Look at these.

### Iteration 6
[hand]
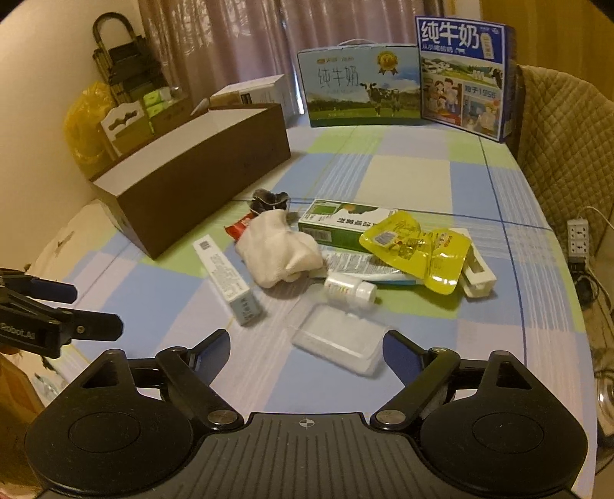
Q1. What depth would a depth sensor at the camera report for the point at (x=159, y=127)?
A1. It's about 107.0 centimetres away.

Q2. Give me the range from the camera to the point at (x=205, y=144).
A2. Roughly 38.0 centimetres from the viewpoint.

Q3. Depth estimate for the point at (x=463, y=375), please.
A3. Depth: 7.8 centimetres.


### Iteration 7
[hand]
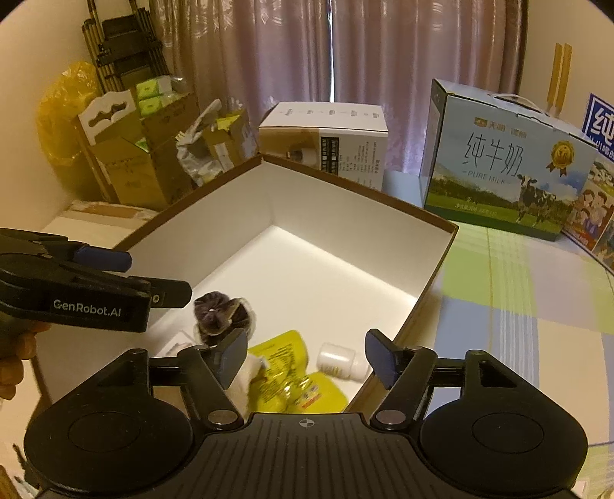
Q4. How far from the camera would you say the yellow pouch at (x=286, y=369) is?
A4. The camera is 24.6 centimetres from the yellow pouch at (x=286, y=369).

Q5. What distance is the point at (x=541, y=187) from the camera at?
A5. It's 30.6 centimetres away.

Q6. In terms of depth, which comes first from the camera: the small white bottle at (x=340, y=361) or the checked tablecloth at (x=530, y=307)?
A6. The small white bottle is nearer the lens.

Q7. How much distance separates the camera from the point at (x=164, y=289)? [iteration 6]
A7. Maybe 33.8 centimetres.

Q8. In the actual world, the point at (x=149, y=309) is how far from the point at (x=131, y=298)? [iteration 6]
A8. Around 4.8 centimetres.

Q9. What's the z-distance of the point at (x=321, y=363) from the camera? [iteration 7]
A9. About 24.5 centimetres from the camera.

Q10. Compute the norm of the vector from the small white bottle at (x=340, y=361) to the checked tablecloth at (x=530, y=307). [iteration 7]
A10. Roughly 26.4 centimetres.

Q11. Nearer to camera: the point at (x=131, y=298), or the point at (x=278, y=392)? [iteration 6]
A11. The point at (x=278, y=392) is nearer the lens.

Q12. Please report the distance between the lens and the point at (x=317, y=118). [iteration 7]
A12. Somewhere near 36.4 centimetres.

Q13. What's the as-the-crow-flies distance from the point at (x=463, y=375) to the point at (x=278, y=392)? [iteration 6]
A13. About 18.2 centimetres apart.

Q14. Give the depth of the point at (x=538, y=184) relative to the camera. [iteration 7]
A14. Roughly 30.4 centimetres.

